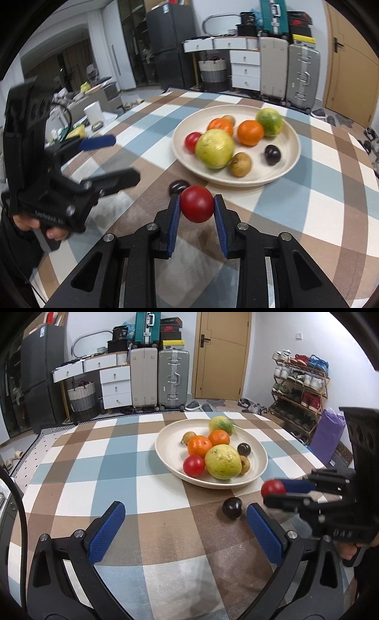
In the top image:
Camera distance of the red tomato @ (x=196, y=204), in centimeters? 11.1 cm.
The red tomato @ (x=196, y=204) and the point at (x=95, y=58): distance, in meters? 4.146 m.
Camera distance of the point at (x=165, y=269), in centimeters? 11.8 cm.
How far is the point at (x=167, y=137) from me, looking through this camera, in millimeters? 283 mm.
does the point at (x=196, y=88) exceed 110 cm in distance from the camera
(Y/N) Y.
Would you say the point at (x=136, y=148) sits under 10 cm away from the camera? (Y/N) N.
